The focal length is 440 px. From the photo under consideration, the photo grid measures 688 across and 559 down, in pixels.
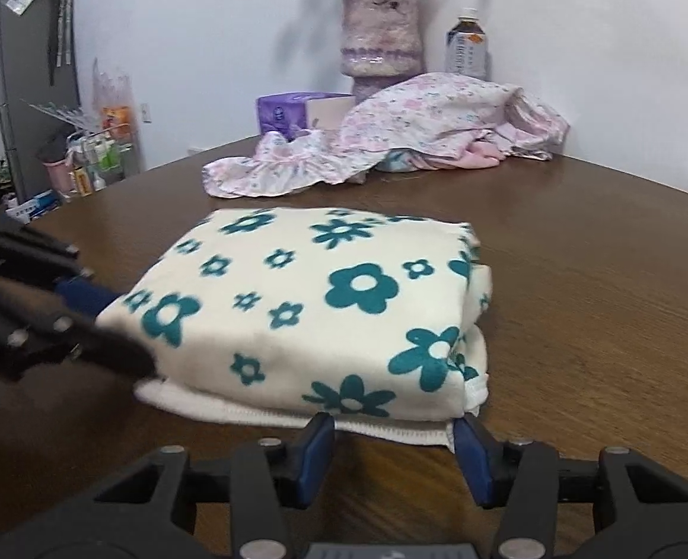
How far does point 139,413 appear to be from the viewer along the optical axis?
0.658 feet

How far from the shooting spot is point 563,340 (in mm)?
227

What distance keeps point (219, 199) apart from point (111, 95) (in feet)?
6.118

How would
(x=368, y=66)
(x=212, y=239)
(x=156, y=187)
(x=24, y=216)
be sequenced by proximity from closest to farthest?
(x=212, y=239) → (x=156, y=187) → (x=368, y=66) → (x=24, y=216)

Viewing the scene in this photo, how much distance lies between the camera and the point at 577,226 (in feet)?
1.192

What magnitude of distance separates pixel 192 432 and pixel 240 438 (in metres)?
0.025

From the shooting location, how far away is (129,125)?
5.592ft

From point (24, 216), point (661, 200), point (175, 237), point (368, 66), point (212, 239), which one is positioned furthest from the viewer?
point (24, 216)

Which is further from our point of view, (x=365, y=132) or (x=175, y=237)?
(x=365, y=132)

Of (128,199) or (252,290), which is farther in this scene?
(128,199)

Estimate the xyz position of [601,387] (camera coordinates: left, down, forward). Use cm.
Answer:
(-12.9, 5.3, 19.1)

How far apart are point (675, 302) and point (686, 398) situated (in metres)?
0.105

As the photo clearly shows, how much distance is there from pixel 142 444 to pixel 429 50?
737mm

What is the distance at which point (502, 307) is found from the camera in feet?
0.848

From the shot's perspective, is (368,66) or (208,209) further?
(368,66)

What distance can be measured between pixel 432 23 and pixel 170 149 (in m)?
1.195

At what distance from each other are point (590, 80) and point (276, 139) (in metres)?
0.450

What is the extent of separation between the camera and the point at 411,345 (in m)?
0.148

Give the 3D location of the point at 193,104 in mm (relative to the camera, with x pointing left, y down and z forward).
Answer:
(499, -571, 1315)

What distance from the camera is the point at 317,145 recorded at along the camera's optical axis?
485mm

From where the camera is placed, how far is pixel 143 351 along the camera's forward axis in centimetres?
19.3

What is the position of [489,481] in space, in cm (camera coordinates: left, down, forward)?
(-3.0, 4.3, 8.4)

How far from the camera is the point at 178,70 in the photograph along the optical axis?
130.8 centimetres
